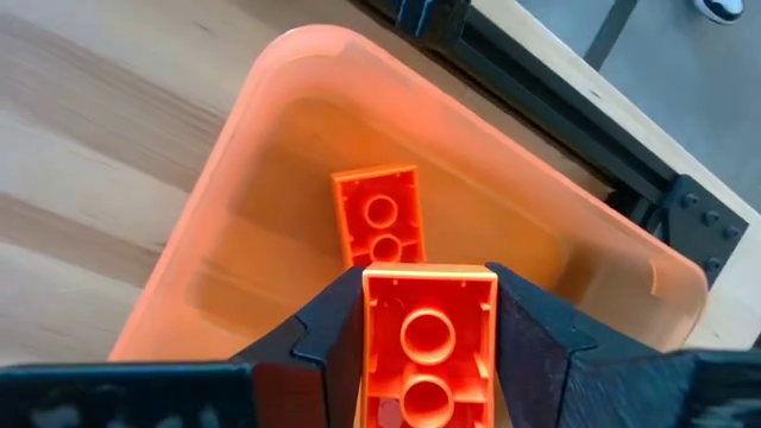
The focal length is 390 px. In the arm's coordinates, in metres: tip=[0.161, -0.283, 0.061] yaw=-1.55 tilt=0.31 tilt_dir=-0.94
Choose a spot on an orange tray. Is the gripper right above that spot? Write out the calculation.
Orange tray: at (339, 112)
Going straight down, the gripper lands at: (425, 279)
Error right in the picture: about -0.015 m
Error up in the picture: about 0.050 m
Picture right, in the arm's axes = (cos(yaw), sin(yaw)) = (cos(-1.55), sin(-1.55)) = (0.021, -1.000)
Picture up, in the arm's axes = (-sin(yaw), cos(yaw)) = (1.000, 0.021)
Move = error right * picture right + error up * picture up = -0.015 * (0.021, -1.000) + 0.050 * (1.000, 0.021) = (0.050, 0.016) m
Target = tip + move = (0.161, -0.283) + (0.050, 0.016) = (0.211, -0.267) m
Length of the move = sqrt(0.050^2 + 0.016^2) = 0.052 m
Lined up (within 0.02 m)? 0.052 >= 0.02, so no
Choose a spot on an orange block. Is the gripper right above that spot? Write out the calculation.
Orange block: at (373, 190)
Going straight down, the gripper lands at: (425, 279)
Error right in the picture: about -0.005 m
Error up in the picture: about 0.019 m
Picture right, in the arm's axes = (cos(yaw), sin(yaw)) = (cos(-1.55), sin(-1.55)) = (0.021, -1.000)
Picture up, in the arm's axes = (-sin(yaw), cos(yaw)) = (1.000, 0.021)
Move = error right * picture right + error up * picture up = -0.005 * (0.021, -1.000) + 0.019 * (1.000, 0.021) = (0.019, 0.005) m
Target = tip + move = (0.161, -0.283) + (0.019, 0.005) = (0.180, -0.278) m
Length of the move = sqrt(0.019^2 + 0.005^2) = 0.01965 m
Lined up (within 0.02 m)? 0.01965 < 0.02, so yes
